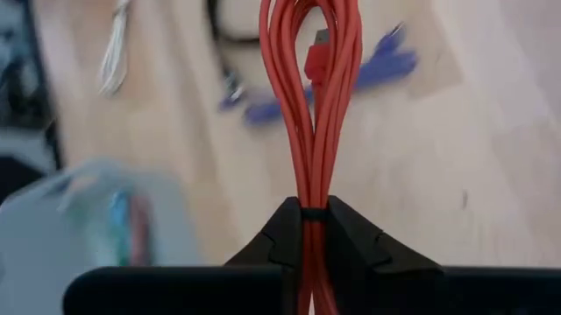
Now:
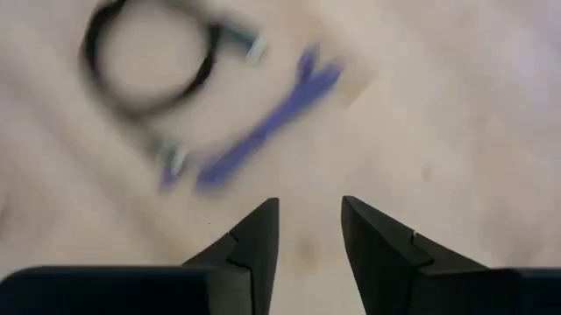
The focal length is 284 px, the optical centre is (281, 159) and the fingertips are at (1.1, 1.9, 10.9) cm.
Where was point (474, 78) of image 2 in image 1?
out of view
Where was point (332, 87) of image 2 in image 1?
[407, 75]
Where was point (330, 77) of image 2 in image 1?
[406, 63]
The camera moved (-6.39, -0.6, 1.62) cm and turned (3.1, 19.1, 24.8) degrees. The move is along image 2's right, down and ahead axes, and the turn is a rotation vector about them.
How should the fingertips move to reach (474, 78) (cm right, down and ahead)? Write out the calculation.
Same point in image 1: out of view, so can't triangulate
Depth ≈ 26.6 cm
Right of the camera ≈ 18.4 cm
Down from the camera ≈ -7.7 cm
From the fingertips = (right, down, depth) - fingertips = (18.4, -7.7, 26.6) - (1.1, 1.9, 10.9) = (17.3, -9.6, 15.7) cm
Would closing now pinch that exact spot? no
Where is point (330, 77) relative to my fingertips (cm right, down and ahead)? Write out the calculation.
Same point in image 1: (406, 63)
Lens distortion: small
With the camera's turn undone = (406, 63) rotated by (-3.1, -19.1, -24.8) degrees = (262, 64)
Shift in x = 262 - 330 = -68 px
Pixels from centre = 262 - 281 = -19 px
Depth = (focal length * move right - pixels from centre * move ahead) / shift = (284 * (-6.39) - (-19) * 1.62) / (-68) = (-1814.76 - (-30.78)) / (-68) = -1783.98 / (-68) = 26.2 cm
Right of the camera = (x - centre x) * depth / focal length = (330 - 281) * 26.2 / 284 = 4.5 cm
Down from the camera = (y - centre y) * depth / focal length = (77 - 159) * 26.2 / 284 = -7.6 cm
From the fingertips = (right, down, depth) - fingertips = (4.5, -7.6, 26.2) - (1.1, 1.9, 10.9) = (3.4, -9.5, 15.3) cm
Would closing now pinch that exact spot? no
